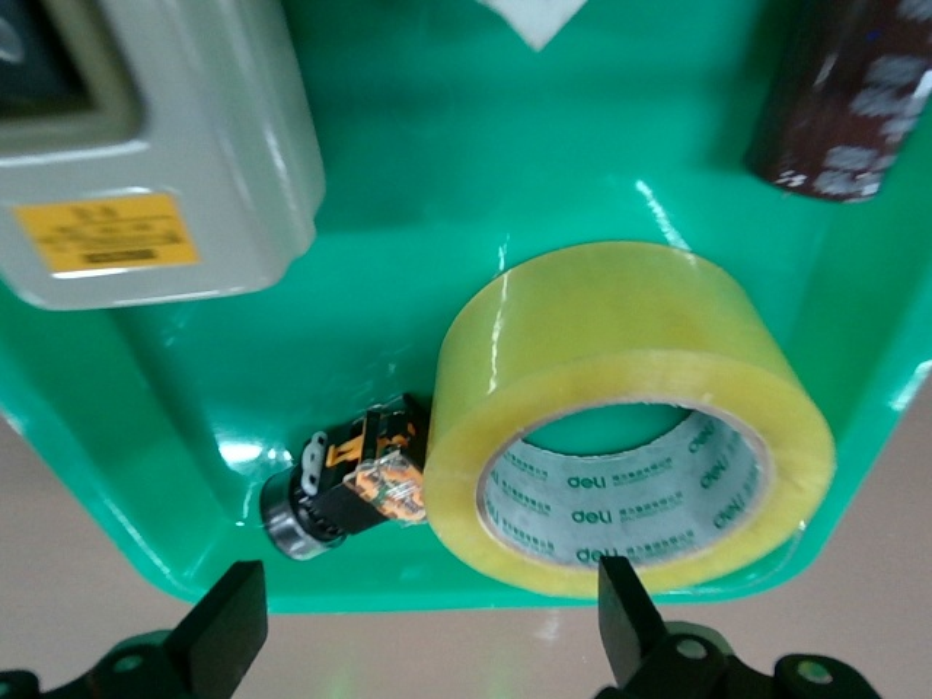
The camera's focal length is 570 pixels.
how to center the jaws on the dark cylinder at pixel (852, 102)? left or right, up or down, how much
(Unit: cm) right: 8.7, then up: 11.7
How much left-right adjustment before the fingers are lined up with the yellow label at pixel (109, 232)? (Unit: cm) left: 5.7
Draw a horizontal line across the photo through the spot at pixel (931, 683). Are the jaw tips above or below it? above
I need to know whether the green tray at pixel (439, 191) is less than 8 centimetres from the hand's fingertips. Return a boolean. false
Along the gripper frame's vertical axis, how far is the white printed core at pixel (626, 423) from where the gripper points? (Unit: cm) up: 3.3
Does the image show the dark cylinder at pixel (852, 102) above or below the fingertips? above
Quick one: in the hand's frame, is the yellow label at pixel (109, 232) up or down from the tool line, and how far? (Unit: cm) up: 9.0
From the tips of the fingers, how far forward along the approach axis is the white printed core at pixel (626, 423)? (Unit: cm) 4.8
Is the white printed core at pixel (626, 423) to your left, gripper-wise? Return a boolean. false
